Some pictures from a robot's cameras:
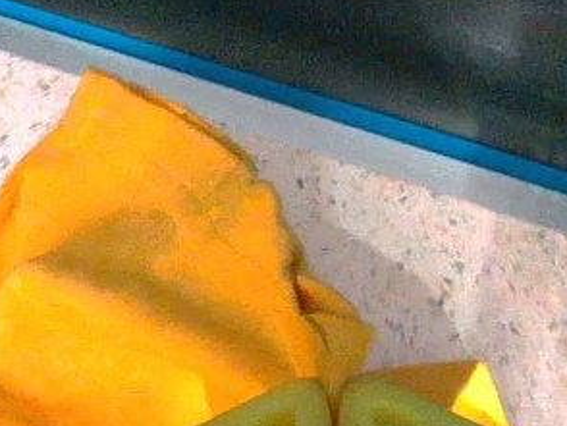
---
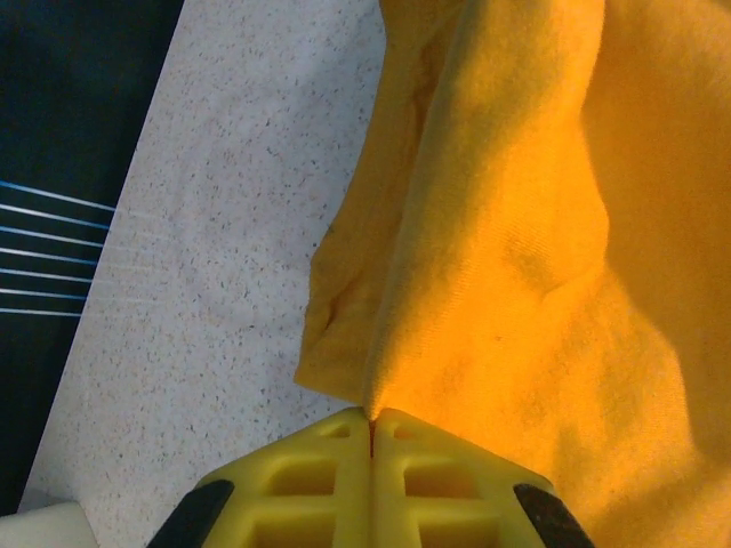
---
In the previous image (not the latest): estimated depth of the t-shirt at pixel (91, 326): 197 millimetres.
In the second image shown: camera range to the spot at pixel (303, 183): 240 millimetres.
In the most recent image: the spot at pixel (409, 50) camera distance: 195 millimetres.
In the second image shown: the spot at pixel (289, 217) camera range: 244 millimetres.
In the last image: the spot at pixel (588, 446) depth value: 132 millimetres.
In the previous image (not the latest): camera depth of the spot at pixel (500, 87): 240 millimetres.
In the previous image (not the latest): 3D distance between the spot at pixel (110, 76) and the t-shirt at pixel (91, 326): 81 millimetres.
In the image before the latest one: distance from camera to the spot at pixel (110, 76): 235 millimetres.
